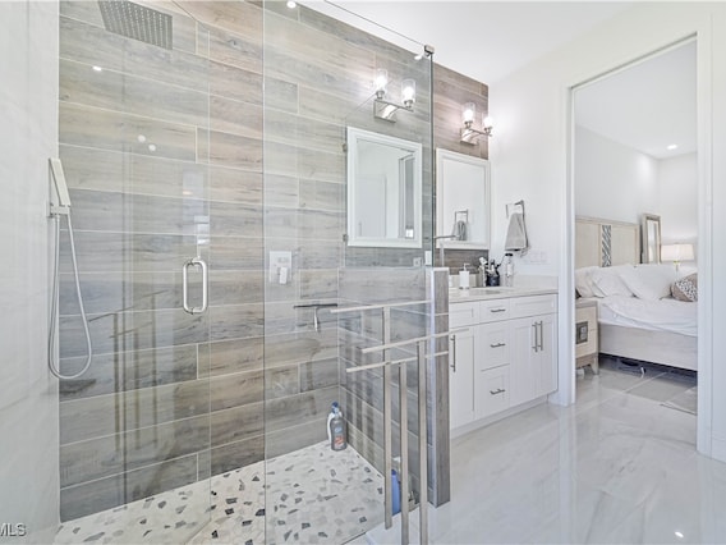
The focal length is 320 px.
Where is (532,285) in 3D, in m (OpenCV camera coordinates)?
(1.38, 0.11, 2.74)

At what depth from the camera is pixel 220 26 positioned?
174 centimetres

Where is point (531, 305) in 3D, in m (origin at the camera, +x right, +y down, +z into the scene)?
(1.21, 0.24, 2.42)

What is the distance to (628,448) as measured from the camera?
1.95 metres

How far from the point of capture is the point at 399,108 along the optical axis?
1.96m

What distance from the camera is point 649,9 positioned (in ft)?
7.11

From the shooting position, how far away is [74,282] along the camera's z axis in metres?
1.30

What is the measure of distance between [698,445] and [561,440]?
0.70 m

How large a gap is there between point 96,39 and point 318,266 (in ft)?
4.57

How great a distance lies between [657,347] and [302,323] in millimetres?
3338

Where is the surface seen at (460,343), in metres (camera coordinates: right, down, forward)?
(0.58, 0.43, 1.99)

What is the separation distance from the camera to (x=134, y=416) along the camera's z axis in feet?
4.66

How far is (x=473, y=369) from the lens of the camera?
6.75 ft

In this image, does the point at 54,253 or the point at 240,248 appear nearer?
the point at 54,253

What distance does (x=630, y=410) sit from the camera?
96.3 inches

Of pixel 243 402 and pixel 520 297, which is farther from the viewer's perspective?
pixel 520 297

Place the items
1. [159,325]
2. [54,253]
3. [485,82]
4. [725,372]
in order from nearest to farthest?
[54,253]
[159,325]
[725,372]
[485,82]

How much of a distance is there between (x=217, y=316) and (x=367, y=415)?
0.92m

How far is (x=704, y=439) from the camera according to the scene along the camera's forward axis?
1.91 meters

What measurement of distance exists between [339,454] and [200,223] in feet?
4.21

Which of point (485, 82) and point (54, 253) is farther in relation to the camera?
point (485, 82)

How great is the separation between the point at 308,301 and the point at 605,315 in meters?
3.25

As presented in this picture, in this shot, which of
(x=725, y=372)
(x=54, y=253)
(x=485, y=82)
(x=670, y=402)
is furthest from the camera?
(x=485, y=82)
